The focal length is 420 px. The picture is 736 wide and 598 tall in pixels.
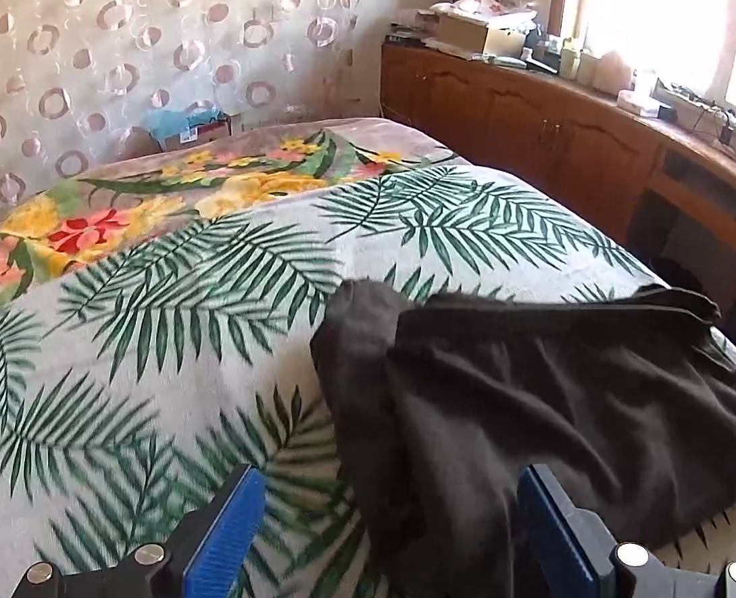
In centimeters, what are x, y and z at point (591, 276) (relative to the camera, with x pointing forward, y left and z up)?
(27.0, -15.8, 2.1)

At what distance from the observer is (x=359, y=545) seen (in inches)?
5.26

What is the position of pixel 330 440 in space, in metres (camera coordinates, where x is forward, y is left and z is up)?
(0.170, 0.016, -0.059)

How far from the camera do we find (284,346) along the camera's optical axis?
0.688 ft

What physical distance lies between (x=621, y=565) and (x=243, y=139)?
1370 mm

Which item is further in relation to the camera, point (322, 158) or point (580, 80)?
point (580, 80)

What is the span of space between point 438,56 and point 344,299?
181.6cm

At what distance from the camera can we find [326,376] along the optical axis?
6.90 inches

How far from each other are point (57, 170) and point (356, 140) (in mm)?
1382

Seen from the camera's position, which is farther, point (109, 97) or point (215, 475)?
point (109, 97)

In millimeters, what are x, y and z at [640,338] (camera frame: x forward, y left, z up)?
(160, -123, -13)

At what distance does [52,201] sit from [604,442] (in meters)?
1.294

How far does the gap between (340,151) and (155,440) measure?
1.070 metres

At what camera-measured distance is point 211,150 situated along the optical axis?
3.814 ft

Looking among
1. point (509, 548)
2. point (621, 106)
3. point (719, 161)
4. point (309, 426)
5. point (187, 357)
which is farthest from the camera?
point (621, 106)

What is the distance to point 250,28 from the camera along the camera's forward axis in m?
1.560

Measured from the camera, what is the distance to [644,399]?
14.1cm

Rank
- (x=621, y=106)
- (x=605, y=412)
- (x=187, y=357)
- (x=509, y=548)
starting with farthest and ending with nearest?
(x=621, y=106) > (x=187, y=357) > (x=605, y=412) > (x=509, y=548)

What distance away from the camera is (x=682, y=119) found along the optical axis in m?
1.102

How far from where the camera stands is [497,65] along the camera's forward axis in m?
1.414

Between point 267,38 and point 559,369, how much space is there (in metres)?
2.000

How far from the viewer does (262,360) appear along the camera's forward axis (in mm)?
203

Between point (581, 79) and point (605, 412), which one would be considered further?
point (581, 79)
